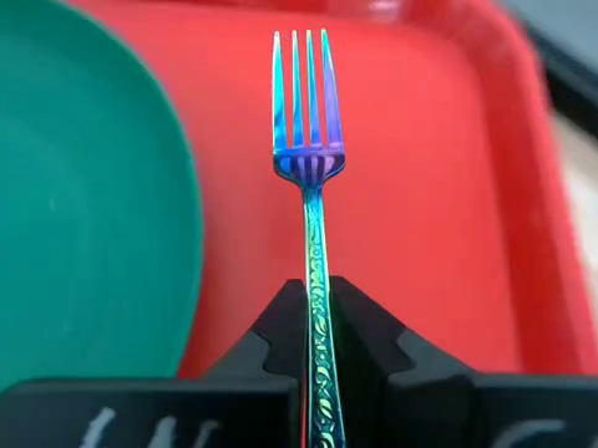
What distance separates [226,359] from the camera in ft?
0.20

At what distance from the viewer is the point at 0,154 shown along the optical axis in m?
0.17

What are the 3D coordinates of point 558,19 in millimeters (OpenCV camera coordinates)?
(149, -118, 241)

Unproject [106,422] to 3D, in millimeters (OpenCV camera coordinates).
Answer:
(-17, 17, 34)

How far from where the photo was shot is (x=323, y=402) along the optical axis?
0.08 meters

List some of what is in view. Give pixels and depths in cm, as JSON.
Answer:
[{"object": "fork", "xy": [308, 176], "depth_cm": 11.8}, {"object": "plate", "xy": [20, 224], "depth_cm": 16.0}, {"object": "tray", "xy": [436, 187], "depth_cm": 19.5}]

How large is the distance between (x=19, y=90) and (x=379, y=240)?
0.589 ft

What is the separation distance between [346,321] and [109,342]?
0.337ft

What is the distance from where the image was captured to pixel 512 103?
20.0 centimetres

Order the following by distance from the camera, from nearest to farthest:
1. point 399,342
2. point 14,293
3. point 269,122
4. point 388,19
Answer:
1. point 399,342
2. point 14,293
3. point 269,122
4. point 388,19

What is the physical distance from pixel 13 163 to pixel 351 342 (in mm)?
175

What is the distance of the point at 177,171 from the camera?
0.14 meters

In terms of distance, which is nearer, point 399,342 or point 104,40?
point 399,342

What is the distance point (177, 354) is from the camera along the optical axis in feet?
0.40

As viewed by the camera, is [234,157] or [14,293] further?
[234,157]

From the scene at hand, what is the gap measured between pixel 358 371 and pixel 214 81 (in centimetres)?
17.5

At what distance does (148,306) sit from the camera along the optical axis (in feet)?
0.46

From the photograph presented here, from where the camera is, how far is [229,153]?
0.619ft
